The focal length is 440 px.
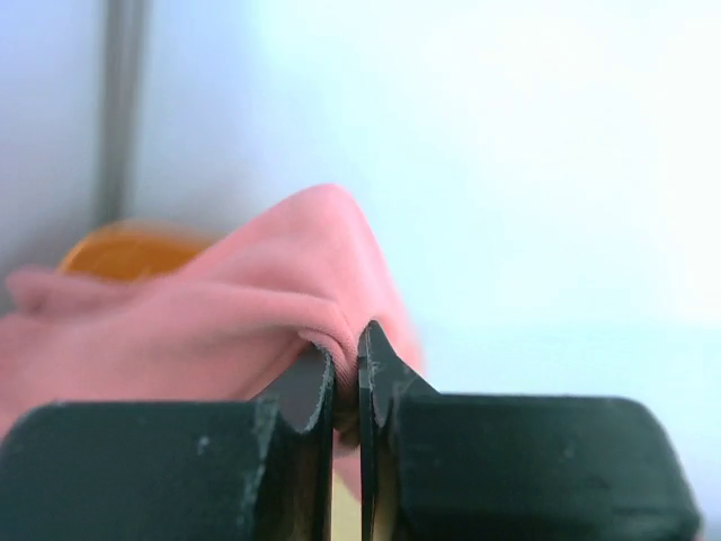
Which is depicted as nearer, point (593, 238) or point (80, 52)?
point (80, 52)

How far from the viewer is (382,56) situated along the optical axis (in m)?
0.381

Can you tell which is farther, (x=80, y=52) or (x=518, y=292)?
(x=518, y=292)

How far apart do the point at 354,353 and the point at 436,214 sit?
381 mm

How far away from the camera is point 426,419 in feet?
0.117

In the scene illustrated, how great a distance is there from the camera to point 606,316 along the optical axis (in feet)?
1.689

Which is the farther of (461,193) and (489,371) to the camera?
(489,371)

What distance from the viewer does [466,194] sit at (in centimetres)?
44.9

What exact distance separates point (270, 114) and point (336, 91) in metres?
0.073

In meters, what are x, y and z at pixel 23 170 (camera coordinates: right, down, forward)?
(-0.318, -0.096, 0.411)

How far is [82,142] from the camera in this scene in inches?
18.69

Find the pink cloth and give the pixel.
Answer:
[225,304]

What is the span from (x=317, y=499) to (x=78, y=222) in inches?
23.71

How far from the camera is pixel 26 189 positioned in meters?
0.432

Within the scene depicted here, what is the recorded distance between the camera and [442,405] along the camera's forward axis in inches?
1.36

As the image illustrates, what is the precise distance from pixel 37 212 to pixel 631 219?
61.5 cm

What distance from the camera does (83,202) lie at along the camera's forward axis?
544mm

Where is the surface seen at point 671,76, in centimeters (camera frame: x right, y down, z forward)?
(24.6, -15.6, 34.7)
